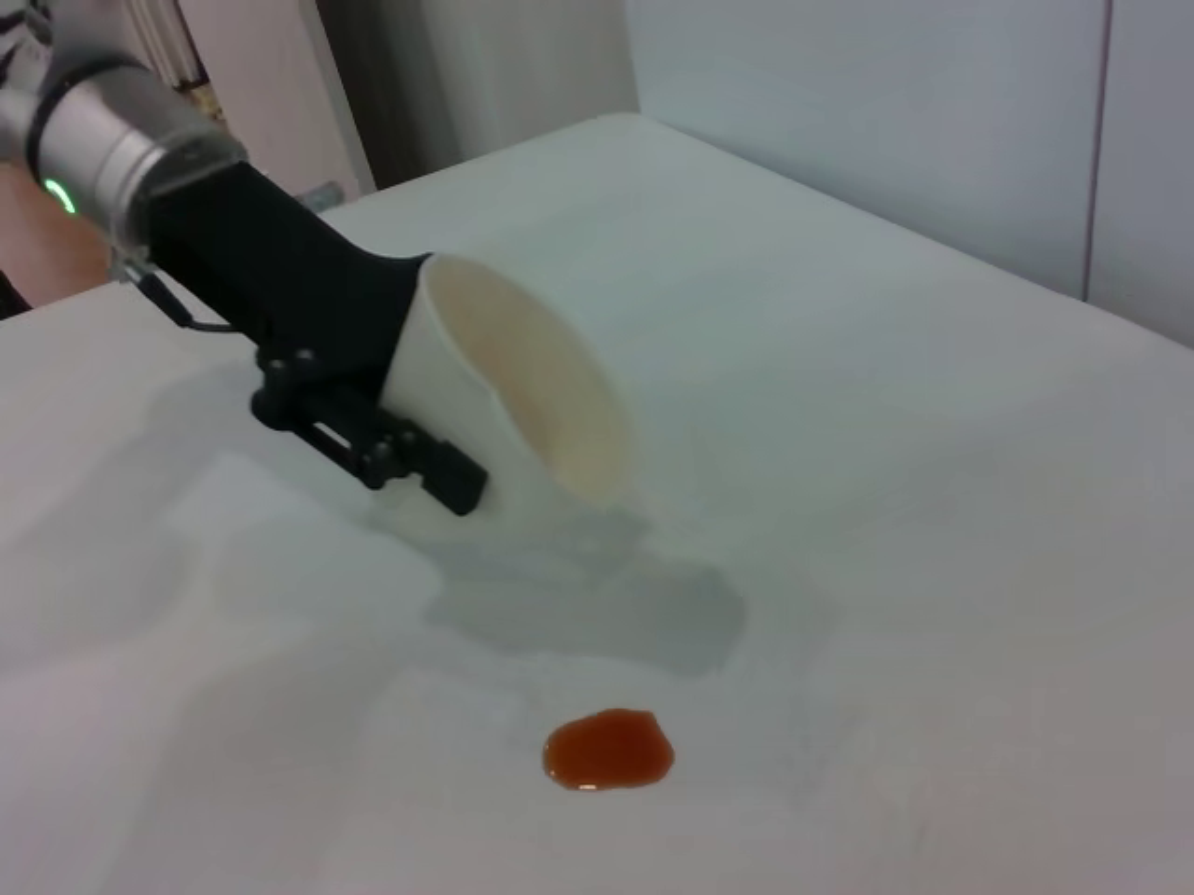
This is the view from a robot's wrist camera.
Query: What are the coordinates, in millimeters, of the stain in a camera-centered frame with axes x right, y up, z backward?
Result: (-1, -99, -374)
